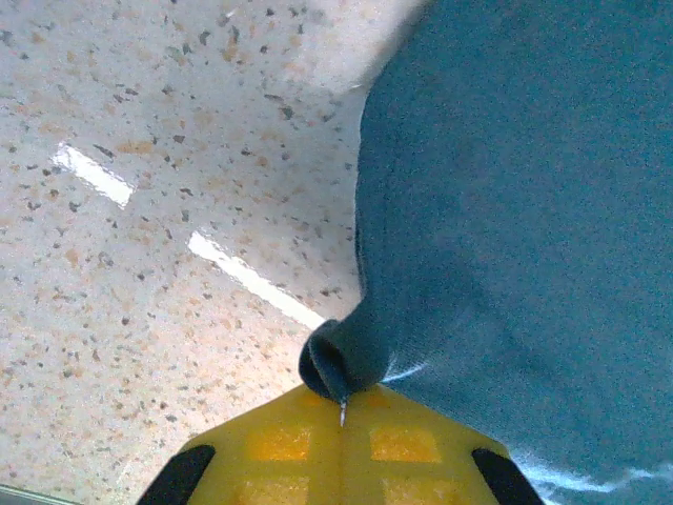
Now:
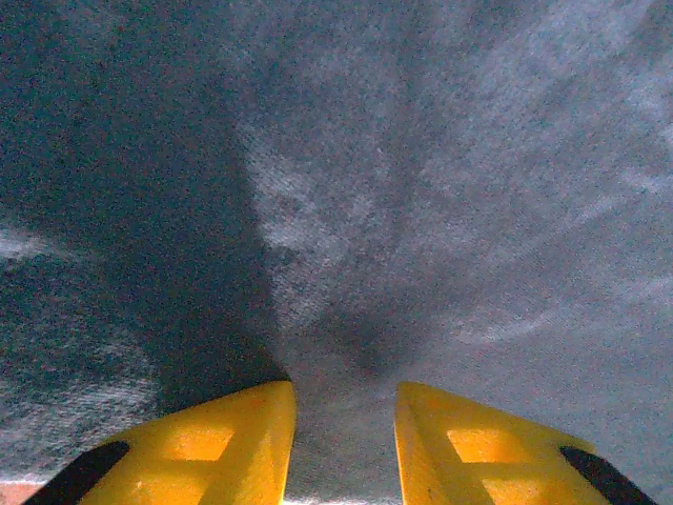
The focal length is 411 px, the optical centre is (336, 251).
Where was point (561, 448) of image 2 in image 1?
on the gripper
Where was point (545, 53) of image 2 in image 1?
out of view
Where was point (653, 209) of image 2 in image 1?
out of view
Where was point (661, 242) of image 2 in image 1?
out of view
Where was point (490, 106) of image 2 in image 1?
out of view
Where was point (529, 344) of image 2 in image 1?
out of view
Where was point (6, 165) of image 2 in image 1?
out of view
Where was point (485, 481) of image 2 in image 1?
on the gripper
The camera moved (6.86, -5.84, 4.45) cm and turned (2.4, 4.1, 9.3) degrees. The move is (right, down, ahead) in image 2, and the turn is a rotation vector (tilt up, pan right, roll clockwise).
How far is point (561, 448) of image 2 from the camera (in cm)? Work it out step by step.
In image 1: it moves with the camera, so can't triangulate
Depth ≈ 6.2 cm
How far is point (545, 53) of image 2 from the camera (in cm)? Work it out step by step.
In image 1: out of view, so can't triangulate
Depth ≈ 7.9 cm
